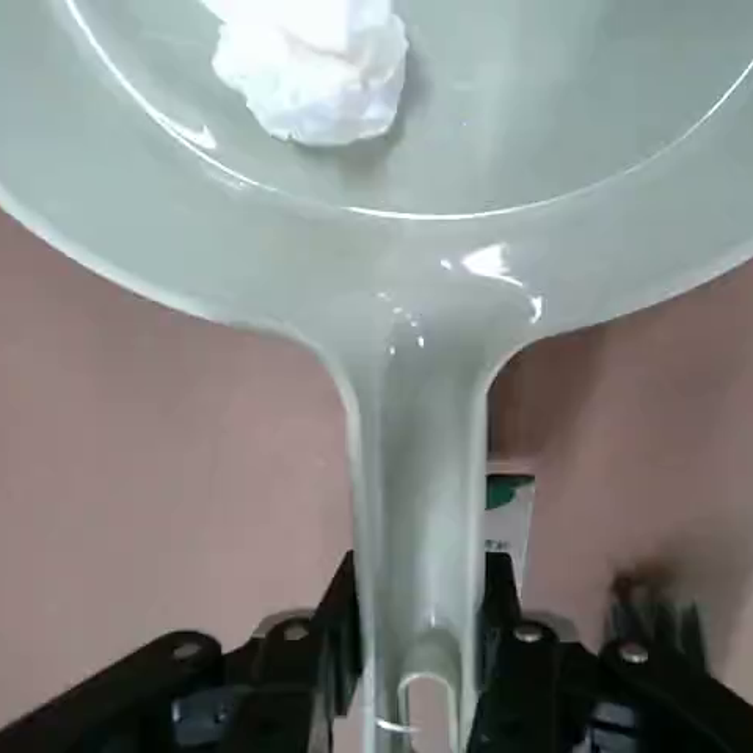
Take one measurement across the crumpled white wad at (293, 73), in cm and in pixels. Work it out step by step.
Real span: about 5.0 cm
Edges: (215, 73), (403, 73)
Apparent span = 403 - 215 = 188 px
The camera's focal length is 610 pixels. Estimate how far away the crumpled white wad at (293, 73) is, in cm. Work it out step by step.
Distance = focal length * real span / apparent span = 610 * 5.0 / 188 = 16.2 cm
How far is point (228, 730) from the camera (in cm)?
7.7
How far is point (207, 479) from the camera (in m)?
0.219
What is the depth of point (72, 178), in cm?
13.6
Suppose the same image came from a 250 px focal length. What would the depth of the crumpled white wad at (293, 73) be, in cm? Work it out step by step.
Distance = focal length * real span / apparent span = 250 * 5.0 / 188 = 6.6 cm
